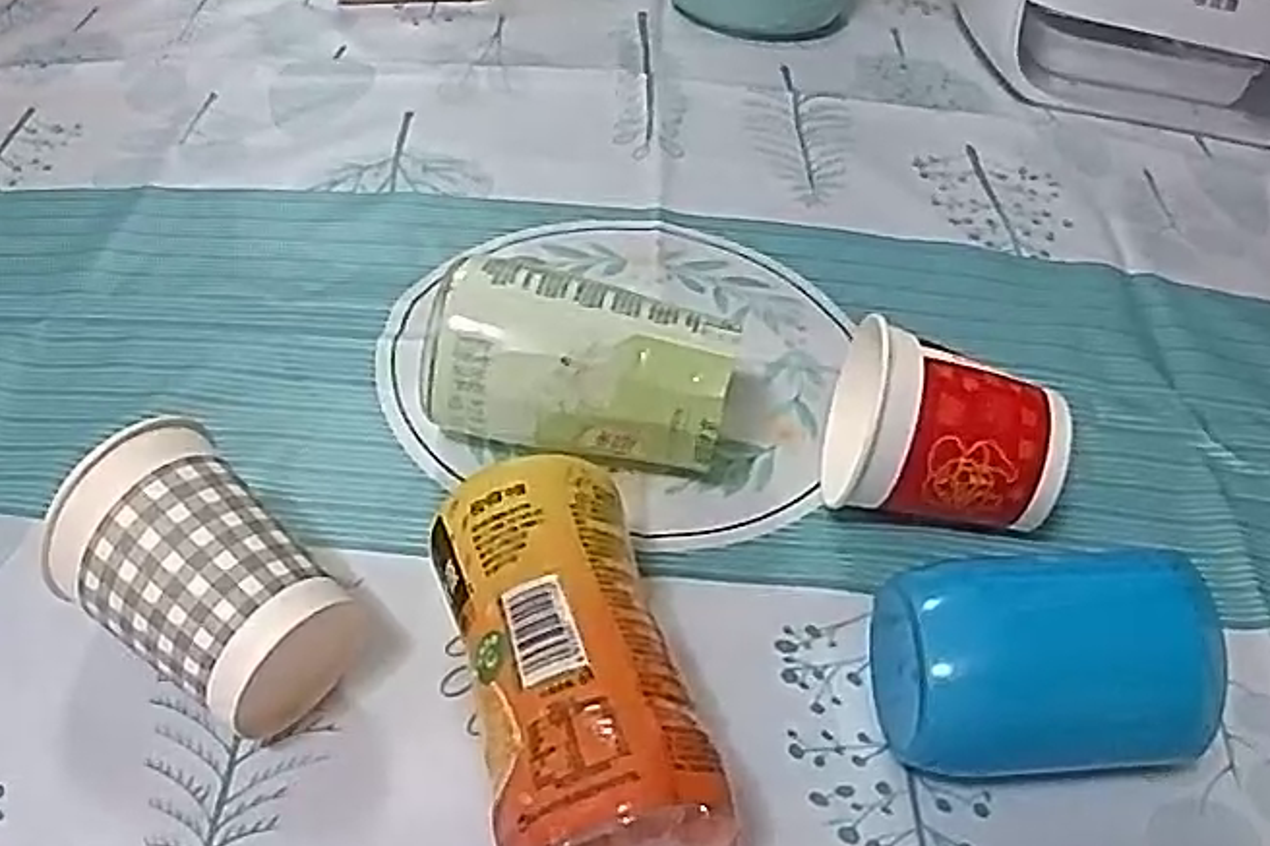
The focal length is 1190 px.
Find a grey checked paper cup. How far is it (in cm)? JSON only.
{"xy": [200, 575], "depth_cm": 34.4}
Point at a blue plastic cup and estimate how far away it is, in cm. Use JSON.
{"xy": [1048, 663], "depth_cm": 32.7}
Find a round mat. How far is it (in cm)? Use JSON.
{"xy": [796, 483], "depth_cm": 44.8}
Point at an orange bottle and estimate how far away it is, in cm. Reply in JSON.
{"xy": [583, 686], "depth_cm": 31.4}
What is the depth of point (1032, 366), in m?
0.493
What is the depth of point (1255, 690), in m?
0.379
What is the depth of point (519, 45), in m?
0.687
